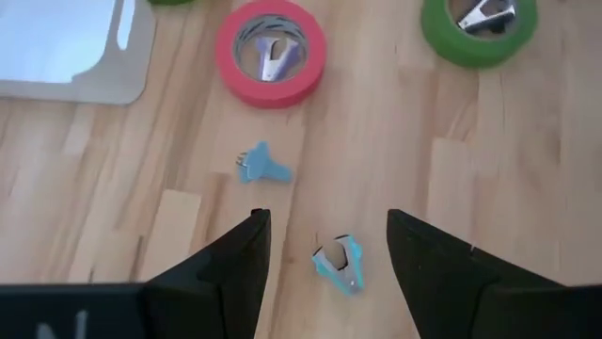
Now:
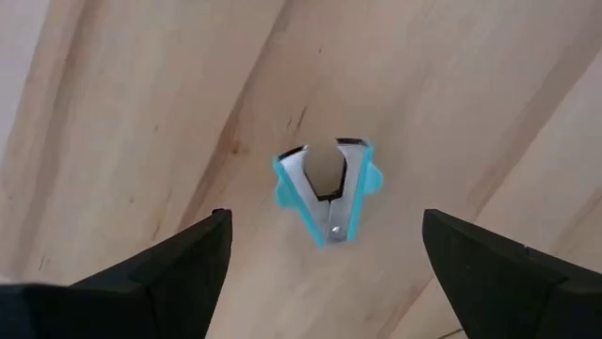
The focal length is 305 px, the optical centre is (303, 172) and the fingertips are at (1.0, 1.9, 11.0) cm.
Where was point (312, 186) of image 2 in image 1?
[333, 264]
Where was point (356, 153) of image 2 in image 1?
[346, 240]
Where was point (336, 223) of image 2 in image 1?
[351, 279]
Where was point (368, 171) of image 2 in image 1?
[354, 247]
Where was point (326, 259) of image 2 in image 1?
[356, 305]
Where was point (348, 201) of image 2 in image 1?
[352, 264]
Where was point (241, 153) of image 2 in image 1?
[294, 263]
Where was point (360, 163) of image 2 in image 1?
[349, 244]
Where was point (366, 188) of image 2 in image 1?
[357, 255]
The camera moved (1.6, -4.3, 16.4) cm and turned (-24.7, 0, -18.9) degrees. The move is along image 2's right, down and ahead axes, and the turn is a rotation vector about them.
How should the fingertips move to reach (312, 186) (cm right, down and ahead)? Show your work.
Same point in image 1: (333, 264)
Lens distortion: small
With the camera's turn undone = (333, 264) rotated by (24.7, 0, 18.9) degrees = (323, 136)
Shift in y = 136 - 186 = -50 px
Pixels from centre = 136 - 172 = -36 px
Depth = (focal length * move down - pixels from centre * move ahead) / shift = (305 * (-4.3) - (-36) * 16.4) / (-50) = (-1311.5 - (-590.4)) / (-50) = -721.1 / (-50) = 14.4 cm
Right of the camera = (x - centre x) * depth / focal length = (312 - 303) * 14.4 / 305 = 0.4 cm
Down from the camera = (y - centre y) * depth / focal length = (186 - 172) * 14.4 / 305 = 0.7 cm
From the fingertips = (right, down, depth) - fingertips = (0.4, 0.7, 14.4) - (1.0, 1.9, 11.0) = (-0.6, -1.2, 3.4) cm
Between the fingers? no
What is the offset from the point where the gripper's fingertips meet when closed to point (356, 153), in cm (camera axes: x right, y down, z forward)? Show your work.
Same point in image 1: (346, 240)
Lens distortion: small
With the camera's turn undone = (346, 240) rotated by (24.7, 0, 18.9) degrees = (343, 119)
Shift in y = 119 - 153 = -34 px
Pixels from centre = 119 - 172 = -53 px
Depth = (focal length * move down - pixels from centre * move ahead) / shift = (305 * (-4.3) - (-53) * 16.4) / (-34) = (-1311.5 - (-869.2)) / (-34) = -442.3 / (-34) = 13.0 cm
Right of the camera = (x - centre x) * depth / focal length = (356 - 303) * 13.0 / 305 = 2.3 cm
Down from the camera = (y - centre y) * depth / focal length = (153 - 172) * 13.0 / 305 = -0.8 cm
From the fingertips = (right, down, depth) - fingertips = (2.3, -0.8, 13.0) - (1.0, 1.9, 11.0) = (1.3, -2.7, 2.0) cm
Between the fingers? no
